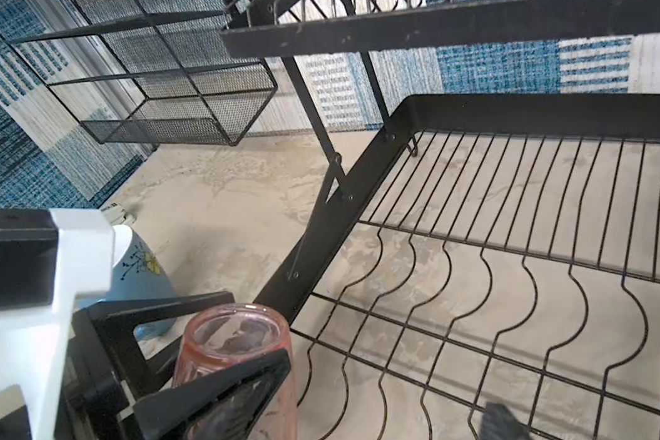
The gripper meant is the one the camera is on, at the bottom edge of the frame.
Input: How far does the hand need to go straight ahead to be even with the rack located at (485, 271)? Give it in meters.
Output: 0.25 meters
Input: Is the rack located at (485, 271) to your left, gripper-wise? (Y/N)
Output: N
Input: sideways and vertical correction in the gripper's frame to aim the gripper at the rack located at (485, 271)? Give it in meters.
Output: 0.11 meters right / 0.14 meters down
